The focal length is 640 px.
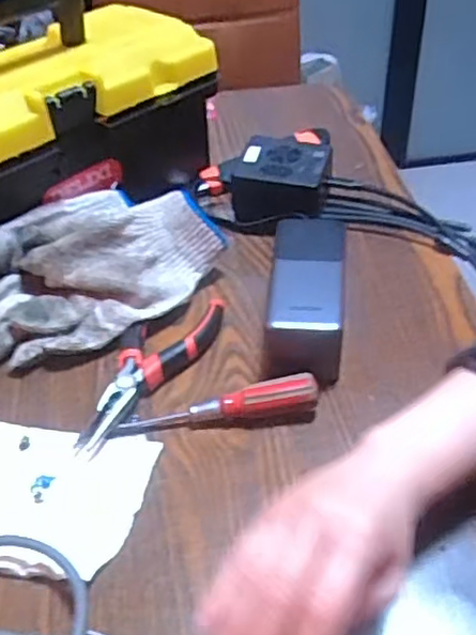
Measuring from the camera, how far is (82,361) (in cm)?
48.0

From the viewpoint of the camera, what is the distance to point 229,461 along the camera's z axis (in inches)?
15.93

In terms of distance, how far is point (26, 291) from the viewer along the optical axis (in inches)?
20.91

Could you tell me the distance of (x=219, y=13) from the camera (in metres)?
1.39

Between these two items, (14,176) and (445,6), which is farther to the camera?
(445,6)

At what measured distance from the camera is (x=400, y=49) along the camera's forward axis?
2085 millimetres

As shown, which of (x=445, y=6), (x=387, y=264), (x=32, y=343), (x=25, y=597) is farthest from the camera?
(x=445, y=6)

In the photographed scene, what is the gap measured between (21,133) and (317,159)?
0.24 metres

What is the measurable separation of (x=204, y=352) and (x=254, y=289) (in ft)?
0.27

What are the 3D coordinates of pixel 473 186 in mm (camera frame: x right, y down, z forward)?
(745, -394, 2076)

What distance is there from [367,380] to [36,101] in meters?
0.31

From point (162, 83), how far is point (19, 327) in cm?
23.7

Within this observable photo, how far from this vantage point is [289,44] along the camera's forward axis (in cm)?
142.0

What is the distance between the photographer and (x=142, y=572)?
0.35m

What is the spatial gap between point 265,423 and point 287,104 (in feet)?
1.65

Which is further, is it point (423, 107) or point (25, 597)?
point (423, 107)

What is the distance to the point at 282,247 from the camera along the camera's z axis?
1.629ft

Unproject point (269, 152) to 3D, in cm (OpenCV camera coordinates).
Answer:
(3.0, -13.8, 60.2)

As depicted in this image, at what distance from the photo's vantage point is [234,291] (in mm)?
537

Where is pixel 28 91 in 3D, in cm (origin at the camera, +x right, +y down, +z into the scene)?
(-14.7, -15.5, 51.5)

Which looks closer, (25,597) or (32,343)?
(25,597)

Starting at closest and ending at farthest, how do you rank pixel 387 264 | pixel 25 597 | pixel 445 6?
1. pixel 25 597
2. pixel 387 264
3. pixel 445 6

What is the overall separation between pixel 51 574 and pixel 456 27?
2067 mm
